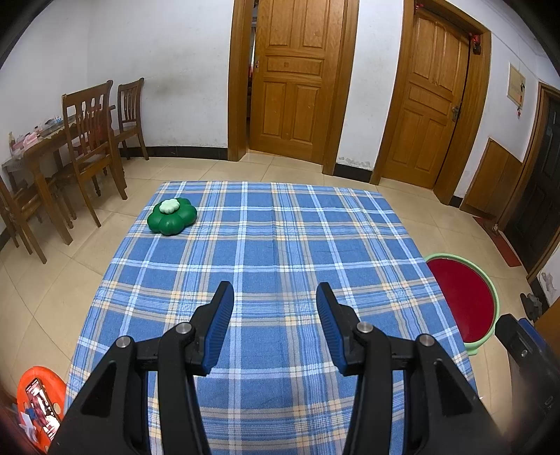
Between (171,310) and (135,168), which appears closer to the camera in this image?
(171,310)

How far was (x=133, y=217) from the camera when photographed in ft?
4.087

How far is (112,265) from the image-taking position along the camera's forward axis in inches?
11.01

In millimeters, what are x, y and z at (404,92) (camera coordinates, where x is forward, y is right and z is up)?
(1384, 1143, 1255)

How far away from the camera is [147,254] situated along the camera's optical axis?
30.8cm

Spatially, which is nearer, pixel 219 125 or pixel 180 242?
pixel 180 242

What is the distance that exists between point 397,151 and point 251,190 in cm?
192.8

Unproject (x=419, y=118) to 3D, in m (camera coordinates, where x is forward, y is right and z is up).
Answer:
(1.514, 1.359, 1.077)

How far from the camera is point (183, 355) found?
6.1cm

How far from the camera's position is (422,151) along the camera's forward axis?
1.720 metres

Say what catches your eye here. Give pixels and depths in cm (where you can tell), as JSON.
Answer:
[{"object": "orange stool", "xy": [41, 375]}, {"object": "green flower-shaped container", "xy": [171, 217], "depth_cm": 34.3}]

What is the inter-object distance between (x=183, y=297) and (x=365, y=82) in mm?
1806

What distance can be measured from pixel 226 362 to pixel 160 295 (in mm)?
131

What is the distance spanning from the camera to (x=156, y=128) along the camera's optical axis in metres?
1.792

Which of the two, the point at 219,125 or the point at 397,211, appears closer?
the point at 397,211

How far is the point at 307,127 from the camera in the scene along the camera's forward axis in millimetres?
1853

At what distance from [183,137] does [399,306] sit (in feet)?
7.222

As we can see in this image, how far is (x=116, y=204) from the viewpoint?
135.5 cm
